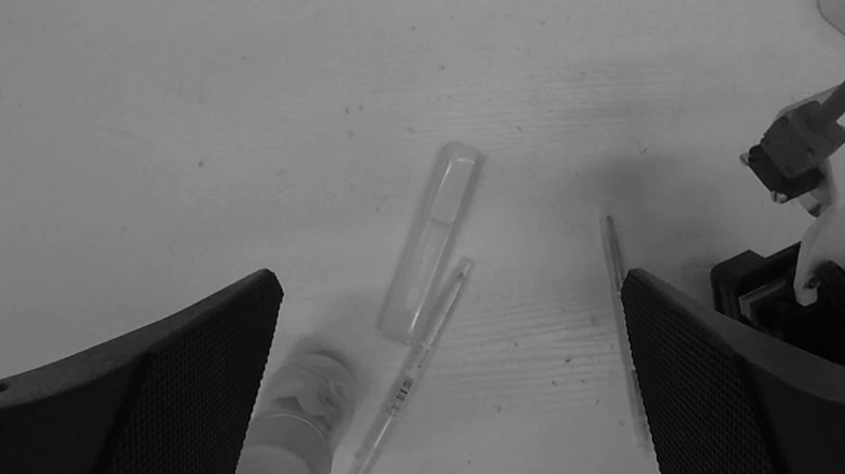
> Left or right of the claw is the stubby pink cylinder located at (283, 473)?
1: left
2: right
1
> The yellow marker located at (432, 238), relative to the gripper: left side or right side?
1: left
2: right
1
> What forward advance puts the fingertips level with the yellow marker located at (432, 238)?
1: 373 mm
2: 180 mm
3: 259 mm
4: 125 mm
4
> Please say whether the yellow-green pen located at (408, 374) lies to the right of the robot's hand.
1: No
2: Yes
1
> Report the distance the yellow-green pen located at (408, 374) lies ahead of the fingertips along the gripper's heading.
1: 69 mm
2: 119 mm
1
